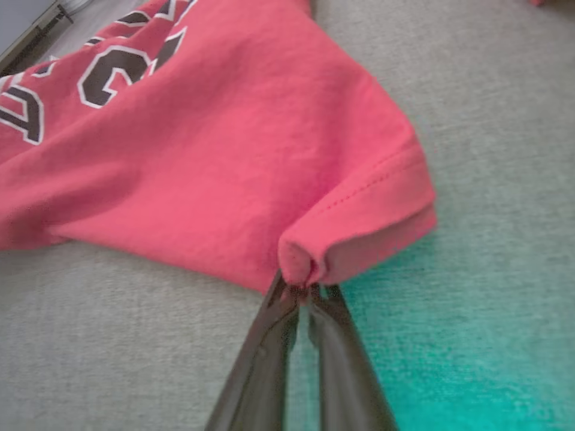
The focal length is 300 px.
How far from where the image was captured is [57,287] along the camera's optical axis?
5.31 inches

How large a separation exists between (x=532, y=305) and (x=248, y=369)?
0.078 meters

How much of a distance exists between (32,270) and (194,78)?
0.406 feet

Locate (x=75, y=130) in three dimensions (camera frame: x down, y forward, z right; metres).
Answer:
(-0.039, 0.141, -0.098)

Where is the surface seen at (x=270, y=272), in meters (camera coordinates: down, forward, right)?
(0.020, 0.101, -0.006)

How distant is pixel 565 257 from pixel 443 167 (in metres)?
0.045

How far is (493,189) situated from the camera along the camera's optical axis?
0.308ft

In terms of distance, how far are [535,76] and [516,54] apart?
0.62 inches

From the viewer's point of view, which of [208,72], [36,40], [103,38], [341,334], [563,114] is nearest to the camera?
[341,334]

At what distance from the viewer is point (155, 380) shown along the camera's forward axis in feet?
0.325

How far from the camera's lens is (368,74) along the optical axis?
0.382 feet

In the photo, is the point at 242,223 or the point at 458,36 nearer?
the point at 242,223

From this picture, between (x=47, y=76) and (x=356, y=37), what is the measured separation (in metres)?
0.177

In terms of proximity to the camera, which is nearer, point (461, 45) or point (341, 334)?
point (341, 334)

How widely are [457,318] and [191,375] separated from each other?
8.6 centimetres

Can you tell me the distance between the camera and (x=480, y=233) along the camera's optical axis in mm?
88

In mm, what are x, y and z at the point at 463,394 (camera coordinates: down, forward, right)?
(48, 72, 47)

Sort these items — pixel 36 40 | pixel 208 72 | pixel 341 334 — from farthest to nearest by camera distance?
pixel 36 40, pixel 208 72, pixel 341 334

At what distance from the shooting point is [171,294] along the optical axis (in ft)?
0.371

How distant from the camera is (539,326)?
7.3 cm

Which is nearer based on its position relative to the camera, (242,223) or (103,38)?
(242,223)

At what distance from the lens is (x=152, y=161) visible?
0.138m

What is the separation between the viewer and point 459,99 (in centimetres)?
11.5
